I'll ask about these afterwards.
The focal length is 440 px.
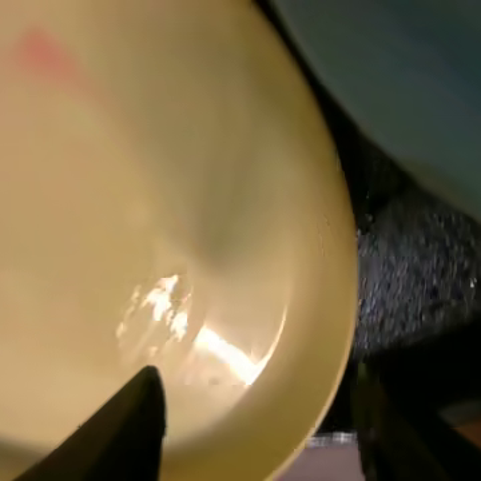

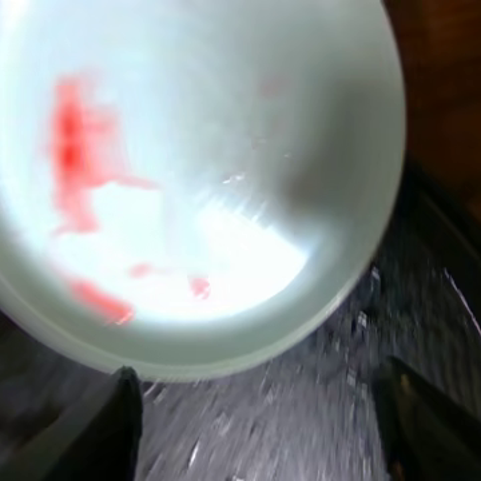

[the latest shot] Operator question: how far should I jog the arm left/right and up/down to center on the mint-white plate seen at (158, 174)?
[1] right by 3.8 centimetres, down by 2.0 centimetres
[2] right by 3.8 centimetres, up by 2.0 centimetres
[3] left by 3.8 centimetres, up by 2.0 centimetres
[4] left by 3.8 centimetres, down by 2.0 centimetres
[3]
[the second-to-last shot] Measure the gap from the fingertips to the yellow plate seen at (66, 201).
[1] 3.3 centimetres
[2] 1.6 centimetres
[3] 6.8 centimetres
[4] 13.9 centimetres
[3]
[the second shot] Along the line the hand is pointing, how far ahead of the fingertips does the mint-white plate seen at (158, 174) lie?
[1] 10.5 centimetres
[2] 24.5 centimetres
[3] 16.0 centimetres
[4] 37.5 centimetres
[1]
